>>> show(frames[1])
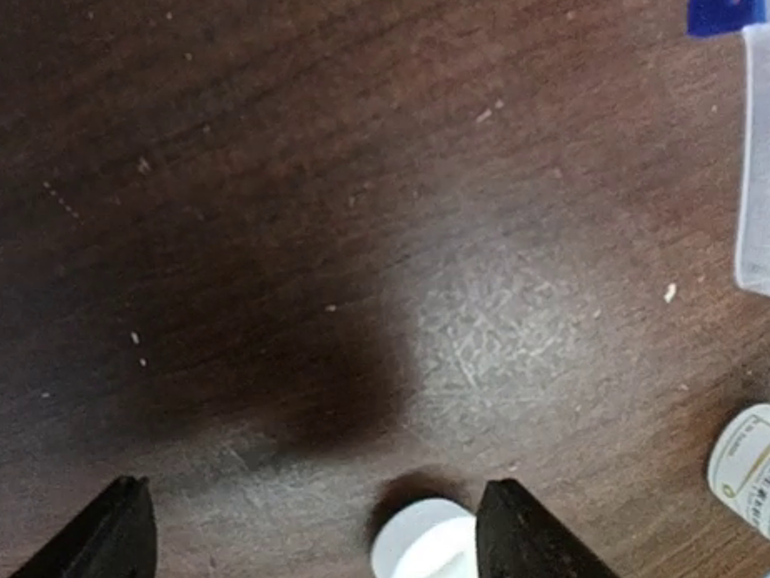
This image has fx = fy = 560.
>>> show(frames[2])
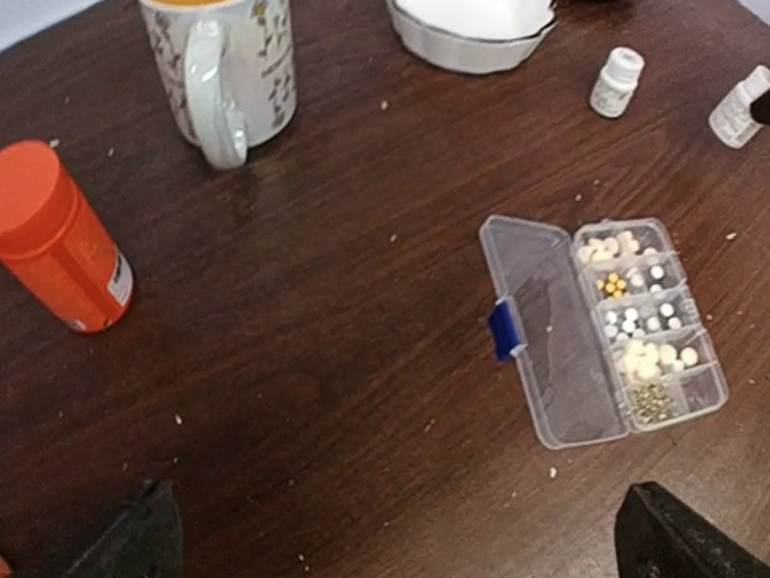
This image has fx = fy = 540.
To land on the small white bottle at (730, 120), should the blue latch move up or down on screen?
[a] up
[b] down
[a]
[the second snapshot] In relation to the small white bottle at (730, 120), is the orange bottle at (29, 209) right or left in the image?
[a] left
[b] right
[a]
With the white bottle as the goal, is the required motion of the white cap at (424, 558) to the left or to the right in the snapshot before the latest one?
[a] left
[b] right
[b]
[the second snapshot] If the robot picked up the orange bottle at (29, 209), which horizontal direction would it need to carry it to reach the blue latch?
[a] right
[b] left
[a]
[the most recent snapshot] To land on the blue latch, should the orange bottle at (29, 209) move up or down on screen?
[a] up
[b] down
[b]
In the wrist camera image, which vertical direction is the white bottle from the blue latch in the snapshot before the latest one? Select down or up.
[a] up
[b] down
[b]
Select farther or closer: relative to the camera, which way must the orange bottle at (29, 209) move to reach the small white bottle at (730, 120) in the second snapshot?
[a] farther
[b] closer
[a]
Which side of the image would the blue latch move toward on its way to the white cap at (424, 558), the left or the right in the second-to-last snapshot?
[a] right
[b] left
[b]
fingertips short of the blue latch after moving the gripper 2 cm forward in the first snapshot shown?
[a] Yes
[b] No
[a]
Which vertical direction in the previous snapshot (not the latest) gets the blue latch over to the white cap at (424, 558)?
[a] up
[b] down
[b]
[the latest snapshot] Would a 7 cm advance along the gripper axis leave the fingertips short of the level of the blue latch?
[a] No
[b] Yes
[b]
